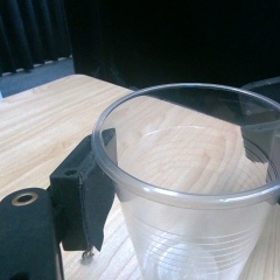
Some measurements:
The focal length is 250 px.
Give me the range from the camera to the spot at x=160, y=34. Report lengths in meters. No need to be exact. 1.2
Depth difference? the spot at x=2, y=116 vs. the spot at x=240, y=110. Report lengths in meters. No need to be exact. 0.3
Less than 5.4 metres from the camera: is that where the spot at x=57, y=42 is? yes
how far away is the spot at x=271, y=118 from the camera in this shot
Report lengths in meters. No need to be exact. 0.1
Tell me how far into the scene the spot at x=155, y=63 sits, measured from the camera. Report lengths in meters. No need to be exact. 1.3
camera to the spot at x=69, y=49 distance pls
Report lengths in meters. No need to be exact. 2.6
